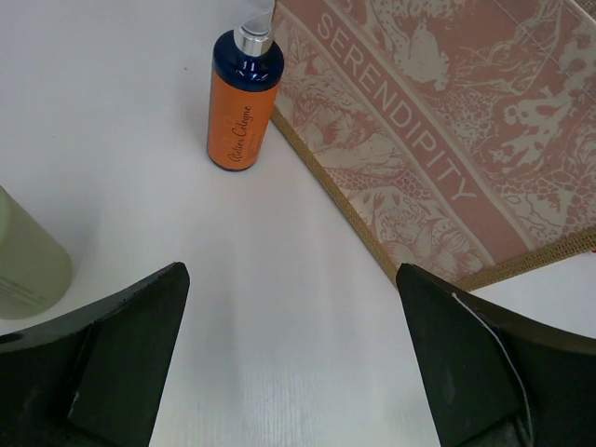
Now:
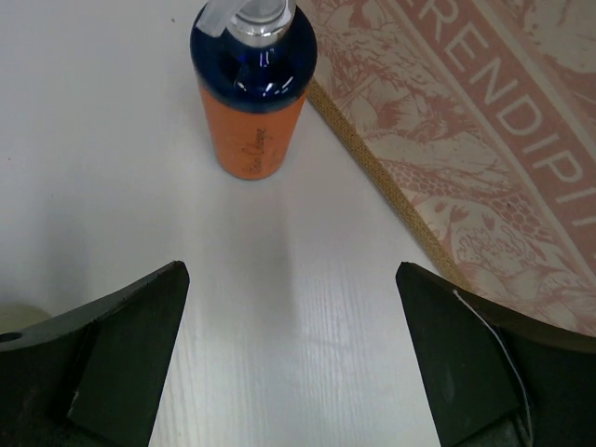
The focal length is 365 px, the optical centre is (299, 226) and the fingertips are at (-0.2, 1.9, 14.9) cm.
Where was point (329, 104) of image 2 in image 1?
[290, 130]
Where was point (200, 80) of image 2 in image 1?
[215, 68]
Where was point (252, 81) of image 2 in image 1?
[246, 70]
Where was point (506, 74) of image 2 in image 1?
[390, 90]
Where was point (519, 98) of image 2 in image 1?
[399, 103]
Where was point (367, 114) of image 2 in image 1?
[316, 135]
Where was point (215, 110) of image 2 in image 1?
[221, 91]
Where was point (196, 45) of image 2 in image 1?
[216, 49]
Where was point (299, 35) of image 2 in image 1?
[273, 58]
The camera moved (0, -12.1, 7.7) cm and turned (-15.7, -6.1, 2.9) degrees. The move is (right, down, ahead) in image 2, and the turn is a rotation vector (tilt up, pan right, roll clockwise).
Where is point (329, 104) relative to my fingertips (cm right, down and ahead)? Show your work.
Match in image 1: (290, 130)
Lens distortion: small
With the camera's turn undone = (290, 130) rotated by (15.7, 6.1, -2.9) degrees = (322, 11)
Disparity in y = 11 - 104 = -93 px
Pixels from centre = 11 - 226 = -215 px
Depth = (focal length * move down - pixels from centre * move ahead) / disparity = (365 * (-12.1) - (-215) * 7.7) / (-93) = (-4416.5 - (-1655.5)) / (-93) = -2761 / (-93) = 29.7 cm
Right of the camera = (x - centre x) * depth / focal length = (329 - 299) * 29.7 / 365 = 2.4 cm
Down from the camera = (y - centre y) * depth / focal length = (104 - 226) * 29.7 / 365 = -9.9 cm
Offset = (right, down, depth) - fingertips = (2.4, -9.9, 29.7) - (-0.2, 1.9, 14.9) = (2.6, -11.8, 14.8) cm
Between the fingers? no
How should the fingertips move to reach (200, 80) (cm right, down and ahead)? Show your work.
Match in image 1: (215, 68)
Lens distortion: small
With the camera's turn undone = (215, 68) rotated by (15.7, 6.1, -2.9) degrees = (232, -61)
Disparity in y = -61 - 80 = -141 px
Pixels from centre = -61 - 226 = -287 px
Depth = (focal length * move down - pixels from centre * move ahead) / disparity = (365 * (-12.1) - (-287) * 7.7) / (-141) = (-4416.5 - (-2209.9)) / (-141) = -2206.6 / (-141) = 15.6 cm
Right of the camera = (x - centre x) * depth / focal length = (200 - 299) * 15.6 / 365 = -4.2 cm
Down from the camera = (y - centre y) * depth / focal length = (80 - 226) * 15.6 / 365 = -6.2 cm
Offset = (right, down, depth) - fingertips = (-4.2, -6.2, 15.6) - (-0.2, 1.9, 14.9) = (-4.0, -8.1, 0.7) cm
Between the fingers? no
